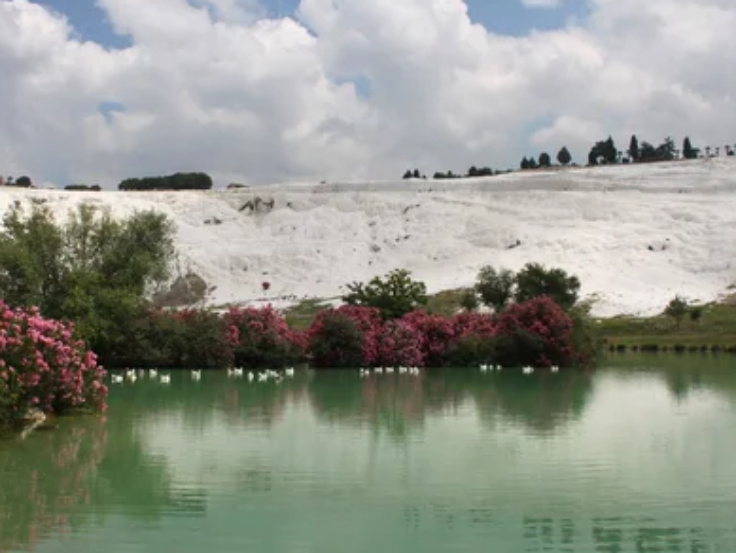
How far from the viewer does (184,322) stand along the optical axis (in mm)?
41333

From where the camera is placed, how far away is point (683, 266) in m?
74.4

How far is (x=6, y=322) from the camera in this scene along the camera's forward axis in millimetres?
18976

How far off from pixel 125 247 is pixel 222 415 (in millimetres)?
18540

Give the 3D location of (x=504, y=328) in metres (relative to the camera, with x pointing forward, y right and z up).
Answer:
(44.50, 6.03, -2.30)

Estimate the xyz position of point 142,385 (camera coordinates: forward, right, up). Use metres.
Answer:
(32.83, -7.43, -3.59)

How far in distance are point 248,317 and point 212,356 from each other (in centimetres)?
255

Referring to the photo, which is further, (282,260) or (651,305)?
(282,260)

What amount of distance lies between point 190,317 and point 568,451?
26.6m

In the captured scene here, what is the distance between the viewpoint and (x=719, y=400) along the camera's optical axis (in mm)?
27424

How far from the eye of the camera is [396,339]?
44.7 meters

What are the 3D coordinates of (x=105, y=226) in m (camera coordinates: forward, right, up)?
(40.09, -10.67, 2.03)

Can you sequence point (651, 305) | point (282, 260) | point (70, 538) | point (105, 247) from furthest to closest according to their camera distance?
point (282, 260) → point (651, 305) → point (105, 247) → point (70, 538)

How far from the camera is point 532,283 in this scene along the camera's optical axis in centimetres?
5406

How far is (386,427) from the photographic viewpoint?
2146 cm

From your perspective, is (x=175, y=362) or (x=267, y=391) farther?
(x=175, y=362)

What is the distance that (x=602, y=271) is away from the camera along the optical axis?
238ft

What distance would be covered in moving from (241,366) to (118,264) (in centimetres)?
692

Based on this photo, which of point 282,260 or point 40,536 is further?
point 282,260

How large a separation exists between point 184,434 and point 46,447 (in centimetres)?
298

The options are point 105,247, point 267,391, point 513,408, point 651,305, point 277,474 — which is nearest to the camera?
point 277,474

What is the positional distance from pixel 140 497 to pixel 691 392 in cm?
2079

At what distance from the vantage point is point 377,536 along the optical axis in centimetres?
1101
